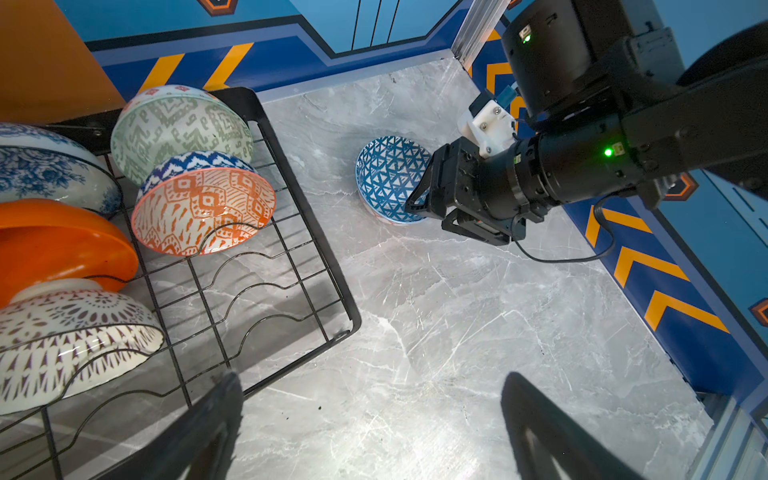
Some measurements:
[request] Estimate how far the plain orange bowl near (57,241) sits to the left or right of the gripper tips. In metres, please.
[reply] For the plain orange bowl near (57,241): 0.260 metres to the left.
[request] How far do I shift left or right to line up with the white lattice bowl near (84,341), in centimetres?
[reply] Roughly 25.2 centimetres to the left for the white lattice bowl near (84,341).
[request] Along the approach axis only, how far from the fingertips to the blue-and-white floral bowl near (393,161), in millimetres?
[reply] About 311 millimetres, forward only.
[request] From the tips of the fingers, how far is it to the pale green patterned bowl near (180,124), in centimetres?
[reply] About 25.6 centimetres.
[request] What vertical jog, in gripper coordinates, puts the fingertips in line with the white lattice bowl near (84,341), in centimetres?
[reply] For the arm to point straight at the white lattice bowl near (84,341), its up/down shift in the gripper's frame is 9.6 centimetres down.
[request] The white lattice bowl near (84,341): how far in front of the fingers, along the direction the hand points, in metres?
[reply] About 0.114 metres, forward only.
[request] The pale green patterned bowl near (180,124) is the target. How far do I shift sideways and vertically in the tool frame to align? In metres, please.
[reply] The in-plane displacement from the gripper axis to the pale green patterned bowl near (180,124) amounts to 0.163 metres to the left and 0.064 metres up.
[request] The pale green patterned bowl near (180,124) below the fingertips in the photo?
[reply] No.
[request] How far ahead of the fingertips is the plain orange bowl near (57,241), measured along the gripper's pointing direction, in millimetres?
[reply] About 138 millimetres, forward only.
